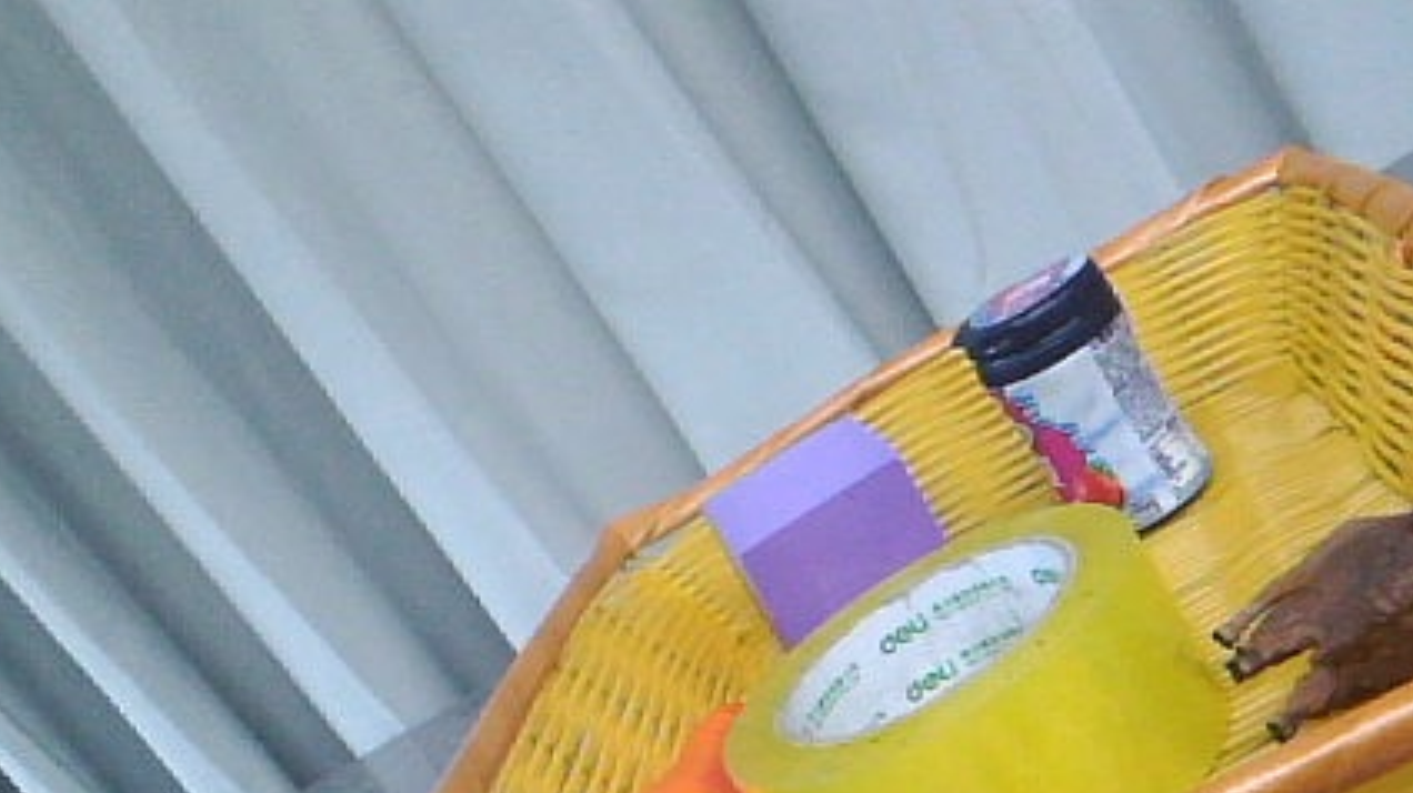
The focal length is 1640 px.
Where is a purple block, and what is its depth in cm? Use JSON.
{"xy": [828, 518], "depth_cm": 48.9}
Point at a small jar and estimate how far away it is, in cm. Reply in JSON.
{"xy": [1051, 341], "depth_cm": 47.0}
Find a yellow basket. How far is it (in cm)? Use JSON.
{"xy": [1368, 351], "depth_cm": 45.3}
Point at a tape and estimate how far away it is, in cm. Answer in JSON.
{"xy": [1021, 684], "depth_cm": 33.6}
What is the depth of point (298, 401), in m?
0.770
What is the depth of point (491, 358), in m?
0.763
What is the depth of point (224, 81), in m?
0.695
